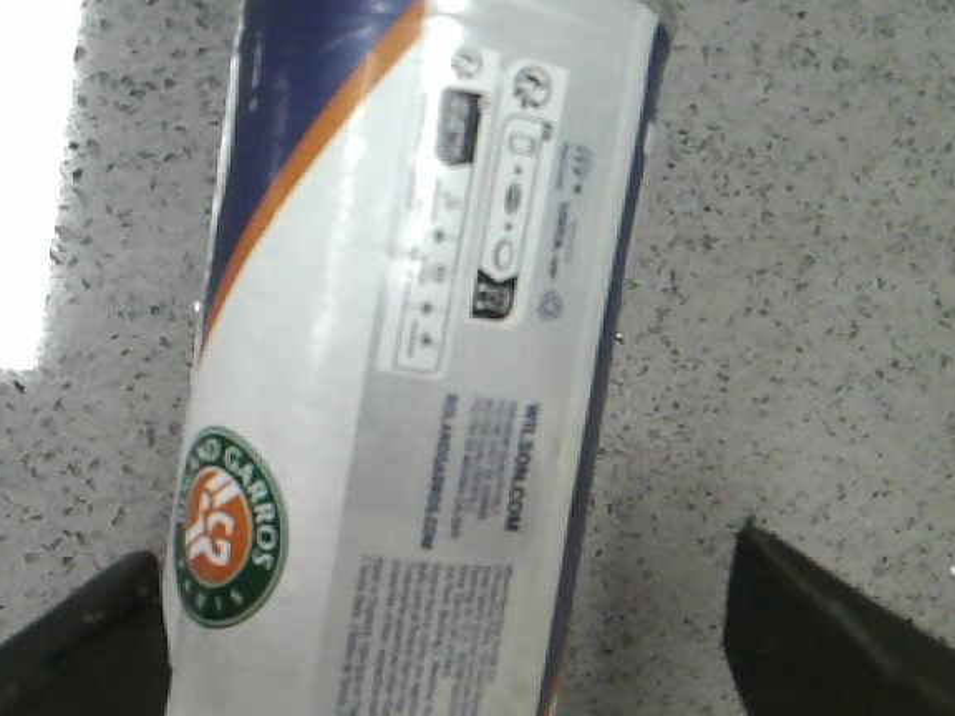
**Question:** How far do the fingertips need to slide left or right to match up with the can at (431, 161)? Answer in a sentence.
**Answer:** To be in line with the can, the fingertips should slide 0.003 meters left.

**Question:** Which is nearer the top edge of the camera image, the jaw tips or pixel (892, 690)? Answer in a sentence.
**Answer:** The jaw tips are nearer the top of the camera image than pixel (892, 690).

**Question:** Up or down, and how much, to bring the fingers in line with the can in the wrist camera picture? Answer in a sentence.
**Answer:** In the gripper's frame, the can sits relative to its pointing line, up or down, at 0.061 meters up.

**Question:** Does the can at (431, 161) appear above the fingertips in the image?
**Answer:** Yes.

